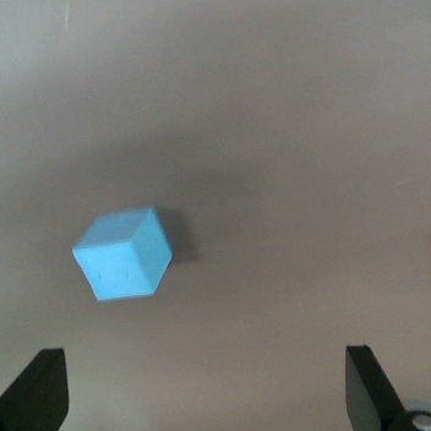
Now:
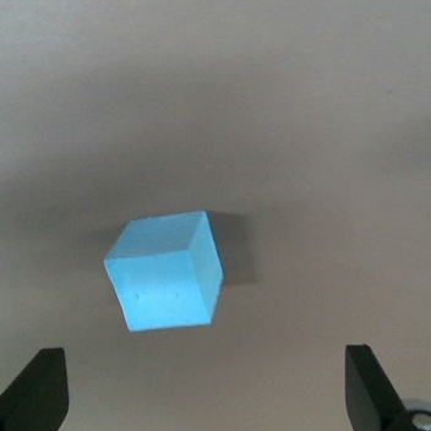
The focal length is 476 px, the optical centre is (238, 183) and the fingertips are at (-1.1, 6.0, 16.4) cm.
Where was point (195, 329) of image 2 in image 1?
[146, 298]
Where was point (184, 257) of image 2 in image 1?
[128, 248]
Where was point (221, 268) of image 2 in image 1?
[169, 251]
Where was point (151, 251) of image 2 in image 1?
[105, 243]
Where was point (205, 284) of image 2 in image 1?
[148, 266]
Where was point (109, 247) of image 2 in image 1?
[77, 240]
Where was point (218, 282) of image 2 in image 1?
[166, 261]
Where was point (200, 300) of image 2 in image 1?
[143, 278]
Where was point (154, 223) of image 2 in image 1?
[114, 219]
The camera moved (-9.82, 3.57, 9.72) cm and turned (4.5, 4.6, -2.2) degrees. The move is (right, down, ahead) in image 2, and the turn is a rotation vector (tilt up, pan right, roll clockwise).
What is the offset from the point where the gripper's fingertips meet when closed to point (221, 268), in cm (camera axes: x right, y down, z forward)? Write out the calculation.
In image 1: (169, 251)
Lens distortion: small
With the camera's turn undone = (169, 251) rotated by (-4.5, -4.6, 2.2) degrees = (125, 287)
Disparity in x = 125 - 221 = -96 px
Pixels from centre = 125 - 238 = -113 px
Depth = (focal length * move right - pixels from centre * move ahead) / disparity = (476 * (-9.82) - (-113) * 9.72) / (-96) = (-4674.32 - (-1098.36)) / (-96) = -3575.96 / (-96) = 37.2 cm
Right of the camera = (x - centre x) * depth / focal length = (221 - 238) * 37.2 / 476 = -1.3 cm
Down from the camera = (y - centre y) * depth / focal length = (268 - 183) * 37.2 / 476 = 6.6 cm
From the fingertips = (right, down, depth) - fingertips = (-1.3, 6.6, 37.2) - (-1.1, 6.0, 16.4) = (-0.2, 0.6, 20.8) cm
Would the fingertips close on that exact spot? no
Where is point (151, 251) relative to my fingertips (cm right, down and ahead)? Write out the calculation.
In image 1: (105, 243)
Lens distortion: small
With the camera's turn undone = (105, 243) rotated by (-4.5, -4.6, 2.2) degrees = (58, 277)
Disparity in x = 58 - 151 = -93 px
Pixels from centre = 58 - 238 = -180 px
Depth = (focal length * move right - pixels from centre * move ahead) / disparity = (476 * (-9.82) - (-180) * 9.72) / (-93) = (-4674.32 - (-1749.6)) / (-93) = -2924.72 / (-93) = 31.4 cm
Right of the camera = (x - centre x) * depth / focal length = (151 - 238) * 31.4 / 476 = -5.7 cm
Down from the camera = (y - centre y) * depth / focal length = (251 - 183) * 31.4 / 476 = 4.5 cm
From the fingertips = (right, down, depth) - fingertips = (-5.7, 4.5, 31.4) - (-1.1, 6.0, 16.4) = (-4.6, -1.5, 15.0) cm
Would the fingertips close on that exact spot? no
